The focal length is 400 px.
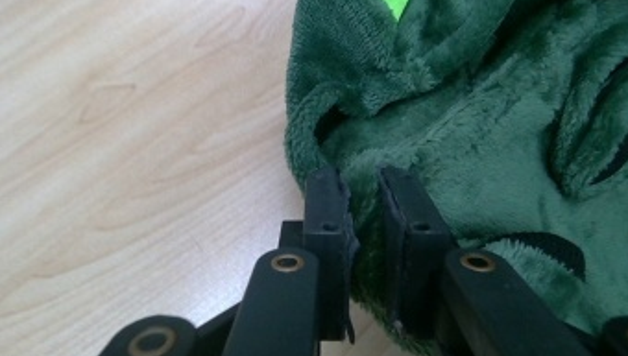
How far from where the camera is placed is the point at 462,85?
0.418ft

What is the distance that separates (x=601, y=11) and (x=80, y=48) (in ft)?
0.770

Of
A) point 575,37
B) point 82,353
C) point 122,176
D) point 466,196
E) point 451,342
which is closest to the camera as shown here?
point 451,342

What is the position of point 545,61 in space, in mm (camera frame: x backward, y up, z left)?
(-127, 37, -74)

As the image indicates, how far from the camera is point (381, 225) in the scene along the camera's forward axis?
0.093 meters

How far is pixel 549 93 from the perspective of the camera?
13.6 centimetres

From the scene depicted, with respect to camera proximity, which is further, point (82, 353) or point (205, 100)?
point (205, 100)

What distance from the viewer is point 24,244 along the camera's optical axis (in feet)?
0.572

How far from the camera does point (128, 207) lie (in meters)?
0.181

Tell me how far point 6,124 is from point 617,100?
0.261 m

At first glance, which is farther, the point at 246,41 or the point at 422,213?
the point at 246,41

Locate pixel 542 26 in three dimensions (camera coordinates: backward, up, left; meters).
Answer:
(-0.133, 0.051, -0.077)

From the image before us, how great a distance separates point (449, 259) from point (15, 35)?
251 millimetres

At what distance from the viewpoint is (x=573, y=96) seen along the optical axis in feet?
0.454

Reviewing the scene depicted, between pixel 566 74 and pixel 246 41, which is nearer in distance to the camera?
pixel 566 74

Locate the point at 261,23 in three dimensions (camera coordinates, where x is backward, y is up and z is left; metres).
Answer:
(-0.222, 0.086, 0.029)

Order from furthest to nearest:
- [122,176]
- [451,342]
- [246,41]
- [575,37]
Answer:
[246,41], [122,176], [575,37], [451,342]

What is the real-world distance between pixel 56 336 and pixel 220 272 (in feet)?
0.226

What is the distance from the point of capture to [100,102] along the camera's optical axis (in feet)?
0.659

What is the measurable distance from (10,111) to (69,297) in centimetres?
10.1

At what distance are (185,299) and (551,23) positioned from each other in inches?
6.71

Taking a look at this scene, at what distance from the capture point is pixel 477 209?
10.5cm

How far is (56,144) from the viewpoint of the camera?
0.630ft
